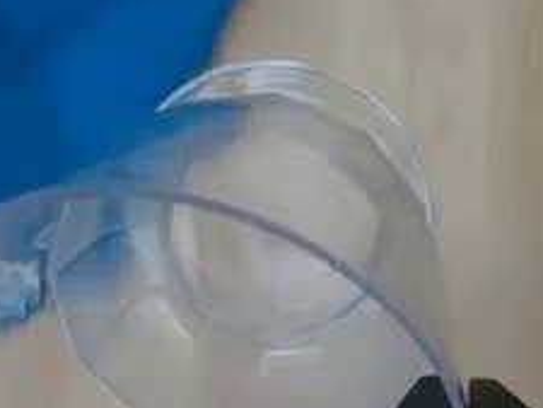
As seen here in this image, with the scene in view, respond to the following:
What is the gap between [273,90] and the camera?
0.863 feet

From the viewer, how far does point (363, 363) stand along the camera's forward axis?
182 mm

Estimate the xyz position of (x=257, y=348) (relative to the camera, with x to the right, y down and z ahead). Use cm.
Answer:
(-0.3, 3.5, 18.9)

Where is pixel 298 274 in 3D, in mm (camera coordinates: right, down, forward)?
(7, 16, 184)

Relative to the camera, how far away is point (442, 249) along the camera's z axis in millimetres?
242

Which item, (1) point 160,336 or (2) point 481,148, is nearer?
(1) point 160,336

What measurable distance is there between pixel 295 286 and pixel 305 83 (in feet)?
0.32

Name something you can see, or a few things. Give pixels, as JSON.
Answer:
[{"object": "small clear cup", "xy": [177, 295]}]

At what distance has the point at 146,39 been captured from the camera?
0.894 ft

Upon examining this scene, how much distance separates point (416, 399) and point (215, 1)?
19.9 cm

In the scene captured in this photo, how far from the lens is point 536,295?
0.23 meters

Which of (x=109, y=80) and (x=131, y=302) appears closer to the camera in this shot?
(x=131, y=302)

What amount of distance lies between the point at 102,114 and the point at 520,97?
135mm

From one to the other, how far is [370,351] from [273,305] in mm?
25

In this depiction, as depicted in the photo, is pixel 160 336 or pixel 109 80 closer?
pixel 160 336

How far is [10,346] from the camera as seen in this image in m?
0.28

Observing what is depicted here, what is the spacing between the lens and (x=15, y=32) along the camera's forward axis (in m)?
0.28

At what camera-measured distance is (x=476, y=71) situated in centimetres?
24.8
